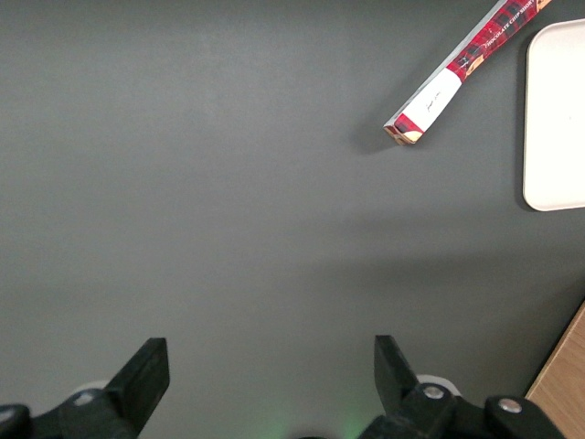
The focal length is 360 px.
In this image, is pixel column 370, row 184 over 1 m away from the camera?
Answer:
no
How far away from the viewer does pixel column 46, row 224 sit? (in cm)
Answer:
57.5
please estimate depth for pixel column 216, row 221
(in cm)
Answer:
57.5
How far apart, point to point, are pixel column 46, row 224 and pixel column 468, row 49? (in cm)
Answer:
68.0
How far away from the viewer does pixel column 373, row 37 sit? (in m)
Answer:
0.503
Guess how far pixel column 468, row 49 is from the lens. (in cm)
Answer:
45.6
